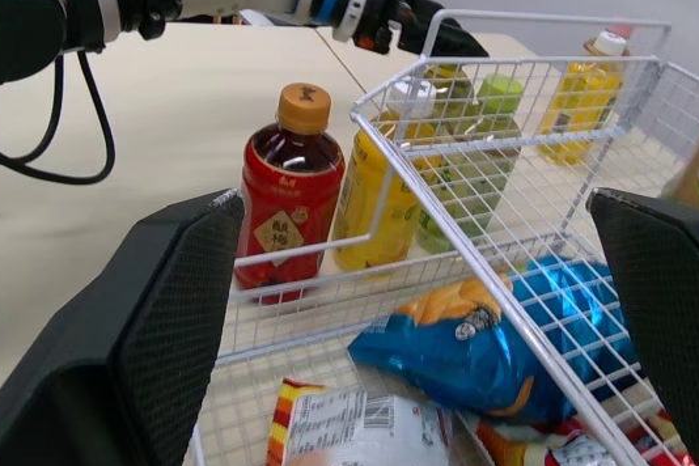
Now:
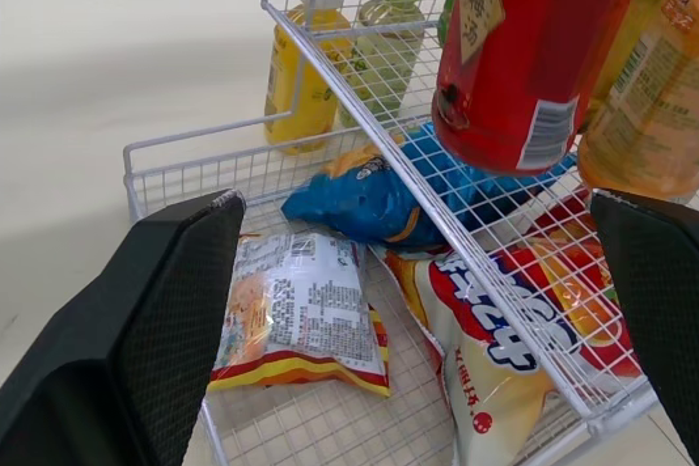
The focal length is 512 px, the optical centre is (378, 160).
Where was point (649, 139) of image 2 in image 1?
out of view
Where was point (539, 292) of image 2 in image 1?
out of view
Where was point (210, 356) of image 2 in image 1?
on the gripper
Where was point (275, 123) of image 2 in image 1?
[347, 243]
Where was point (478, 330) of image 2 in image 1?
out of view
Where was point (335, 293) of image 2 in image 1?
out of view
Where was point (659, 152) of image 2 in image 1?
out of view
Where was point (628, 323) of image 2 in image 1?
on the gripper
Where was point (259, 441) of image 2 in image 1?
out of view
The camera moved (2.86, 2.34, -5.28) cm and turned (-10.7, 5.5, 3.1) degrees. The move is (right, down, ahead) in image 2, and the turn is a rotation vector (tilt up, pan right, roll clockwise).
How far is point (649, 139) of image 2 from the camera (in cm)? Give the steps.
Same point in image 1: out of view, so can't triangulate
Depth ~ 23.2 cm
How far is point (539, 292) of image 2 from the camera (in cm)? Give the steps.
Same point in image 1: out of view, so can't triangulate
Depth ~ 27.3 cm
